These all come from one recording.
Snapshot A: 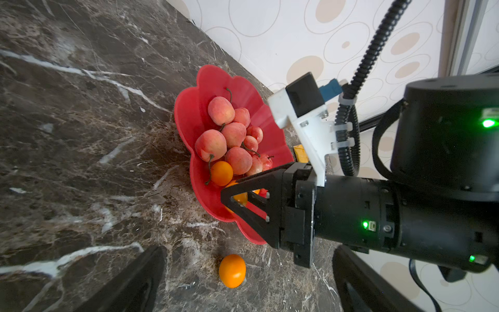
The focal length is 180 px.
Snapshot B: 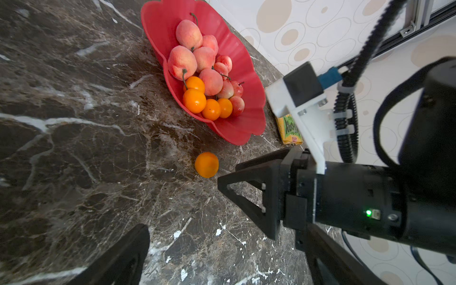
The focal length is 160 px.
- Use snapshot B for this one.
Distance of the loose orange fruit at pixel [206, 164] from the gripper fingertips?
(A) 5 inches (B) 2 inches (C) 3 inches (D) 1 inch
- A
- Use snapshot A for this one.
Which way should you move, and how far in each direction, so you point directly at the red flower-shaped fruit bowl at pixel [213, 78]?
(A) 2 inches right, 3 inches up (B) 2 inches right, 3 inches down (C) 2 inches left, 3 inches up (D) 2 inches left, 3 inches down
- C
